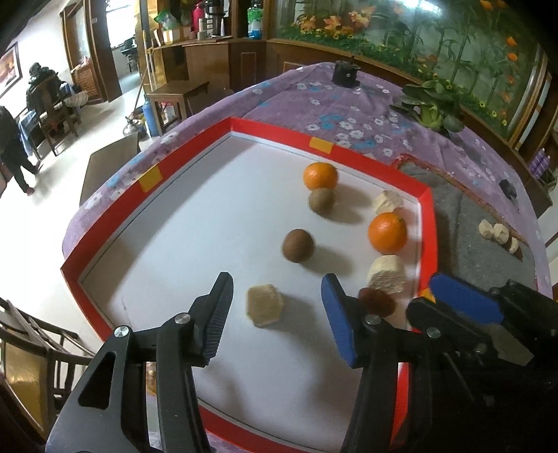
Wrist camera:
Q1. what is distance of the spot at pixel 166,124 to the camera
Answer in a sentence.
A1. The camera is 1.371 meters from the spot at pixel 166,124.

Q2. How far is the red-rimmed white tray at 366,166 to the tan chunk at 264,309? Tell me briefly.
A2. 0.184 meters or so.

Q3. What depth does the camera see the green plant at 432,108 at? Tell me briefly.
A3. Looks like 0.314 meters.

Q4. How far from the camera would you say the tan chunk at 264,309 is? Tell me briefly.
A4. 0.120 meters, roughly.

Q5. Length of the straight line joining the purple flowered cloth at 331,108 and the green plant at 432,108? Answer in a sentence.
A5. I get 0.237 meters.

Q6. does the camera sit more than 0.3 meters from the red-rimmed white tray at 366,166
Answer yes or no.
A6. no

